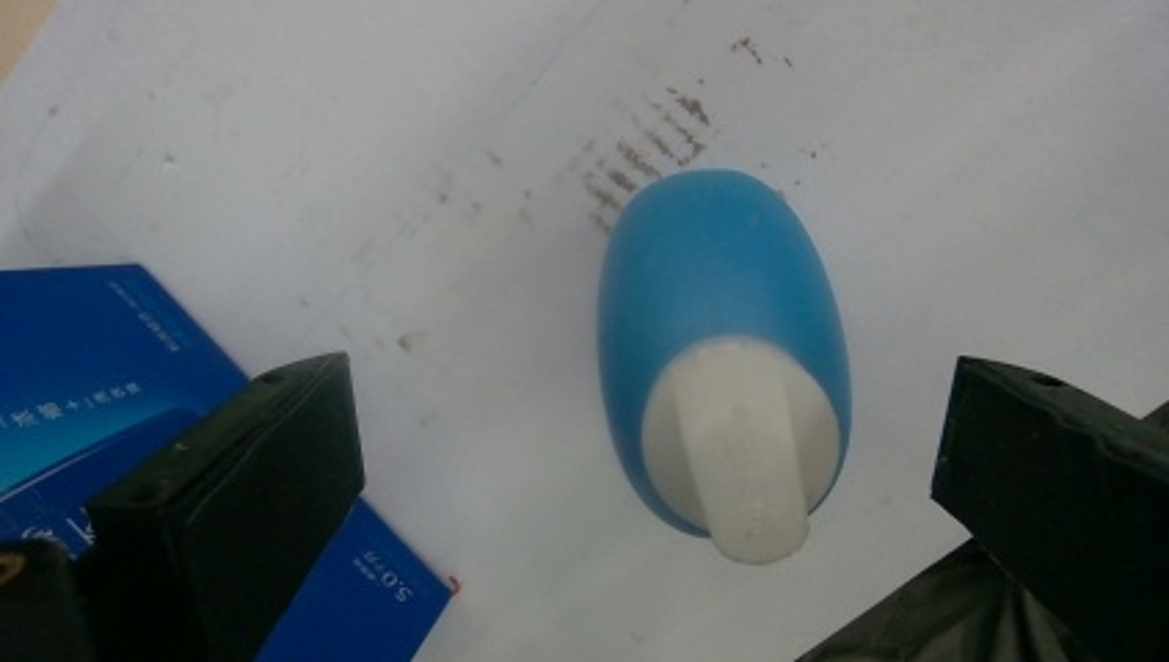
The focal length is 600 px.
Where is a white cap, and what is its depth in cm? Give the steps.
Pixel: (740, 431)
Opposite edges: (662, 372), (811, 503)
Size in pixels = sqrt((811 - 662)**2 + (503 - 372)**2) = 198 px
Real size ~ 3.2 cm
Depth = focal length * real size / size in pixels = 600 * 3.2 / 198 = 9.7 cm
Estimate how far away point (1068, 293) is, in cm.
26.2
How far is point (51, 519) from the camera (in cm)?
20.0
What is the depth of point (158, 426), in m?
0.256
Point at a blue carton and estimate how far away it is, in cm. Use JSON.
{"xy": [114, 370], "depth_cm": 25.9}
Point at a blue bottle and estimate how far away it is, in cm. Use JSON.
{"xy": [720, 337], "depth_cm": 10.8}
